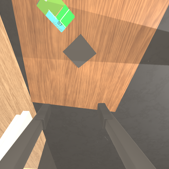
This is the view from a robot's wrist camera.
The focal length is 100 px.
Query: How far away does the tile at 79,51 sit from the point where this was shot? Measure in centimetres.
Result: Roughly 31.0 cm.
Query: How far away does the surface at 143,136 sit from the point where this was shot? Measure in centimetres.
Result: Roughly 59.1 cm.
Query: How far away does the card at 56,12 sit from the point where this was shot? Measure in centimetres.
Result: Roughly 25.3 cm.
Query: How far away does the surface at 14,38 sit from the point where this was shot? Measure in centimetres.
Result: Roughly 28.4 cm.
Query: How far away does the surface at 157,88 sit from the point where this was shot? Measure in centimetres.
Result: Roughly 40.3 cm.
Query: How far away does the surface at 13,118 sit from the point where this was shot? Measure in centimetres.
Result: Roughly 187.3 cm.
